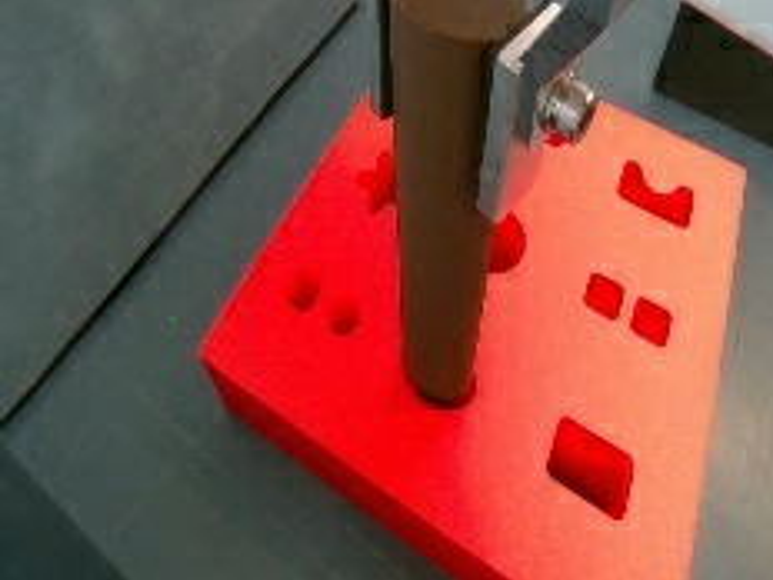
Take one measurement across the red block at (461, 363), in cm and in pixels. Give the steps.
Physical size ≈ 24.1 cm
Endpoints: (214, 327), (711, 401)
Apparent size = √((711 − 214)² + (401 − 327)²) = 502 px
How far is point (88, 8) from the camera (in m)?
0.316
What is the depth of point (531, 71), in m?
0.108
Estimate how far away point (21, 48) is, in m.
0.293
